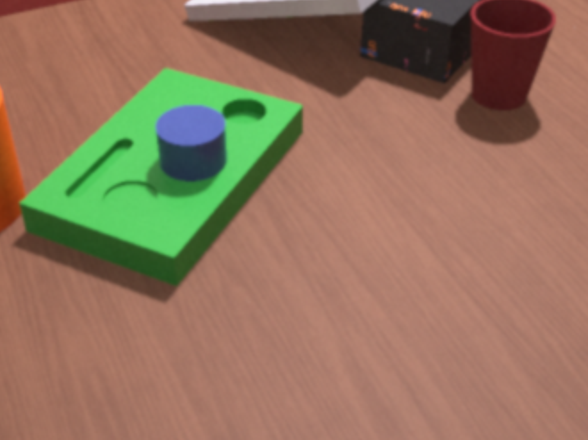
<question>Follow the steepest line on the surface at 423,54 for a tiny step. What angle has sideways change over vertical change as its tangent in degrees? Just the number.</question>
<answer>0</answer>
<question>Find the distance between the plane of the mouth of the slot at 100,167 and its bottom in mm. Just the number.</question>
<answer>8</answer>
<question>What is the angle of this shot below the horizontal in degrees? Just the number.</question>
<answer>41</answer>
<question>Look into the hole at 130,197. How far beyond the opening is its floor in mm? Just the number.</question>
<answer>3</answer>
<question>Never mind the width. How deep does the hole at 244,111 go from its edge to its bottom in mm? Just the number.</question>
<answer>14</answer>
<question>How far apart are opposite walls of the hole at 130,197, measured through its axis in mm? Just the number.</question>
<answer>42</answer>
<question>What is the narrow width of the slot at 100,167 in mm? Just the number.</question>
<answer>15</answer>
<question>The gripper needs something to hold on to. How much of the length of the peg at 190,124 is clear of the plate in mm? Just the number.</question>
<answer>35</answer>
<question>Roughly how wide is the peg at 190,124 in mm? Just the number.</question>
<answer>54</answer>
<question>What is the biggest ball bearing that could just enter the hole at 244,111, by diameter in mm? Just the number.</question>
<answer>38</answer>
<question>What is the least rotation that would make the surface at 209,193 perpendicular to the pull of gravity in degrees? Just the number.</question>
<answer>0</answer>
